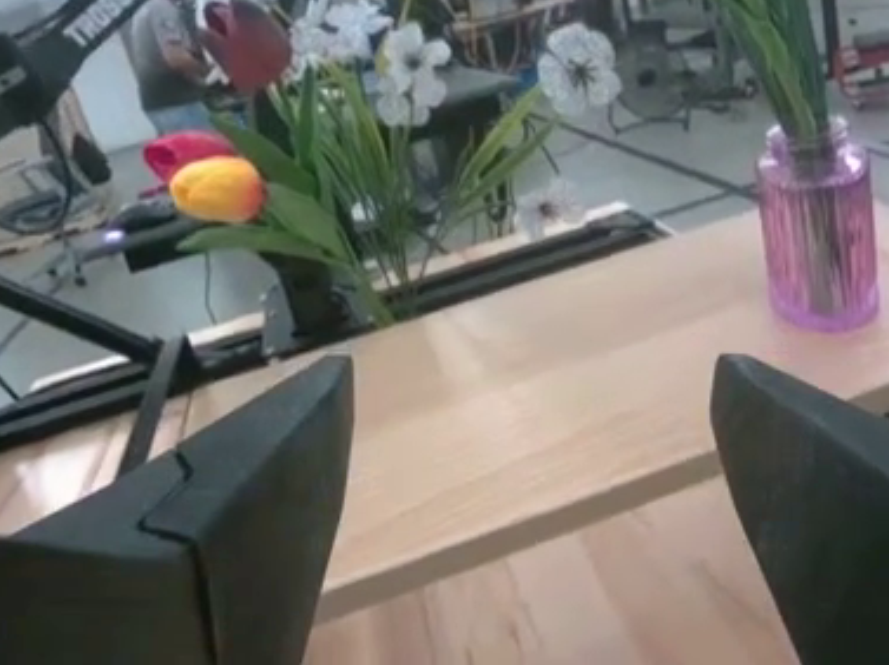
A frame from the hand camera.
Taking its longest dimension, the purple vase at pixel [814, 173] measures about 7.9 centimeters.
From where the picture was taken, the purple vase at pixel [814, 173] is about 31.0 centimeters away.
